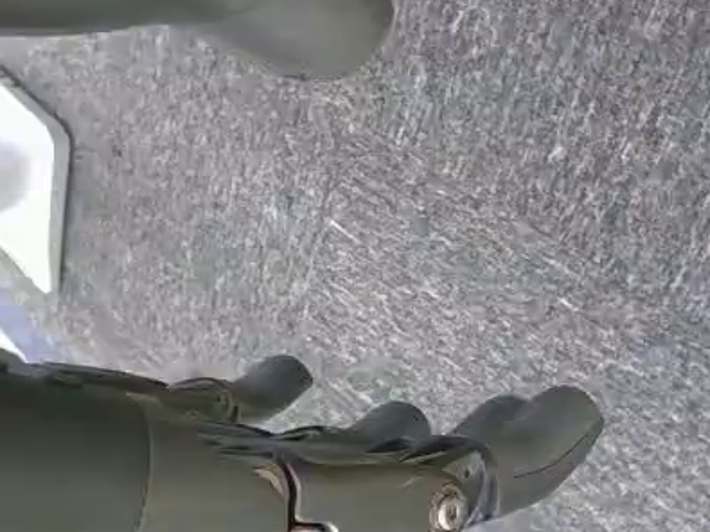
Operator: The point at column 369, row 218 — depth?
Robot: 81.9 centimeters
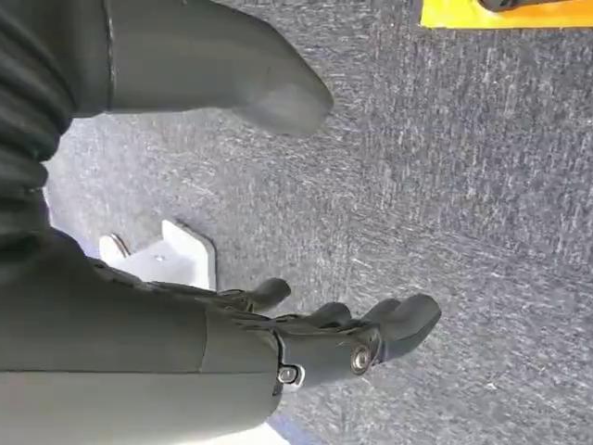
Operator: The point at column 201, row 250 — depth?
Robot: 126.0 centimeters
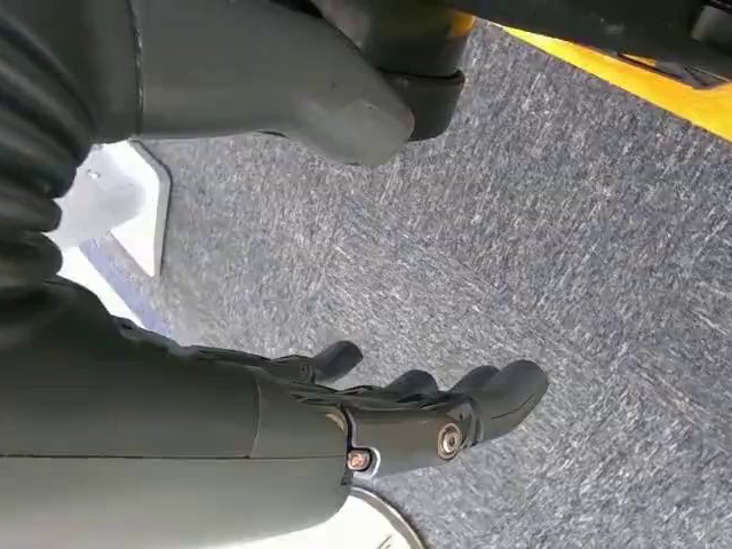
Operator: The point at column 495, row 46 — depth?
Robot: 60.6 centimeters
